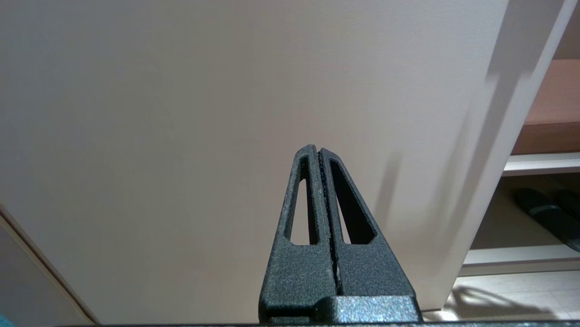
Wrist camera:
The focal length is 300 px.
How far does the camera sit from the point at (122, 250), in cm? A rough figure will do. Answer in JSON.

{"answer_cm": 63}

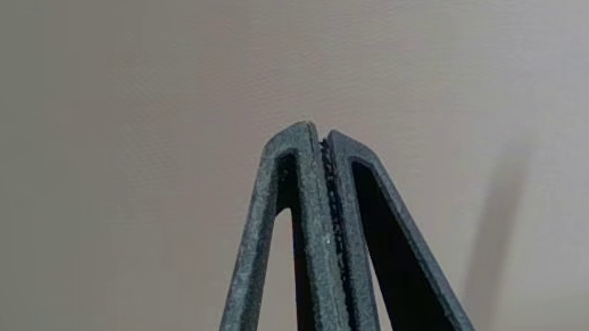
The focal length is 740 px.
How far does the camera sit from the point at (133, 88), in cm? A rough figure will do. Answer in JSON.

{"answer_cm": 48}

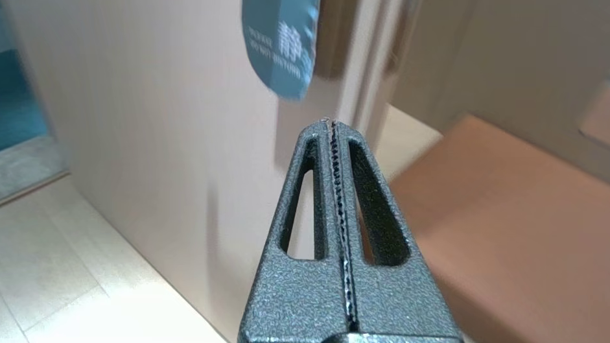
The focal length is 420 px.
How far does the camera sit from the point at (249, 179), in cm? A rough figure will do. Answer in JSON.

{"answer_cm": 60}

